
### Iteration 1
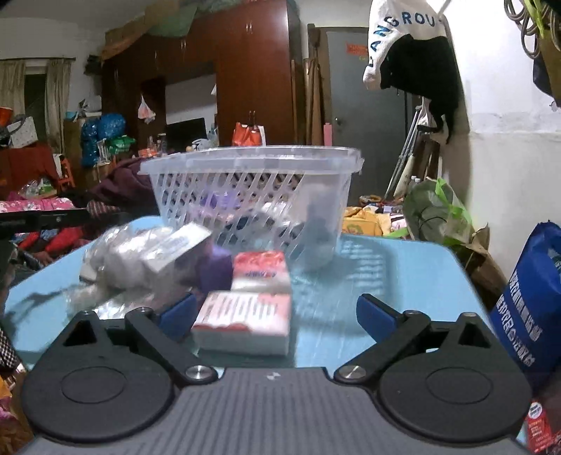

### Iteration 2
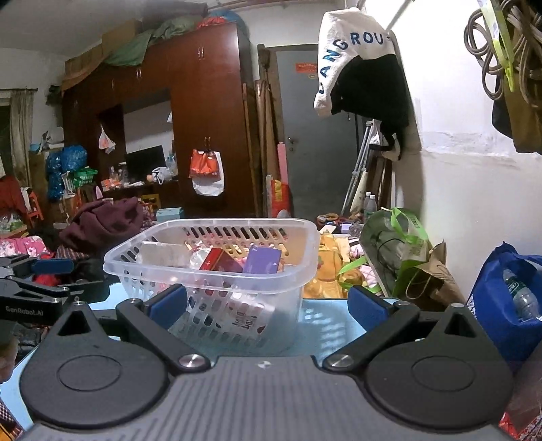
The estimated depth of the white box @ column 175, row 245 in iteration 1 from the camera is 20.9 cm.
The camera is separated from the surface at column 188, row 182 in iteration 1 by 29.6 cm.
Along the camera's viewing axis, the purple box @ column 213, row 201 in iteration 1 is 29.7 cm out.
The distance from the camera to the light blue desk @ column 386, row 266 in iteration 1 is 30.1 cm.
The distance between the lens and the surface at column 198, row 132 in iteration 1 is 276.7 cm.
